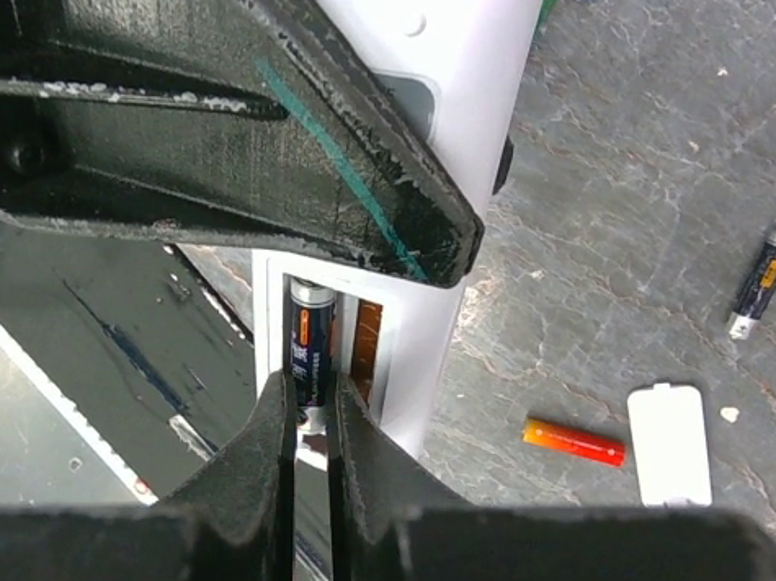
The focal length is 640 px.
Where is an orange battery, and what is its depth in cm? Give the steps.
Location: (554, 436)
Edges: (524, 428), (625, 455)
Size in the image = sqrt((625 - 524)^2 + (455 - 428)^2) = 105 px
Actual size: about 4.3 cm
Depth = focal length * actual size / size in the image = 640 * 4.3 / 105 = 26.2 cm
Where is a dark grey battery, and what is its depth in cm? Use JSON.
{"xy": [771, 263], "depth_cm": 23.1}
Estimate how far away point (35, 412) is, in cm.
37.1
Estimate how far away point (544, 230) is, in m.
0.26
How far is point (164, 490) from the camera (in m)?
0.36
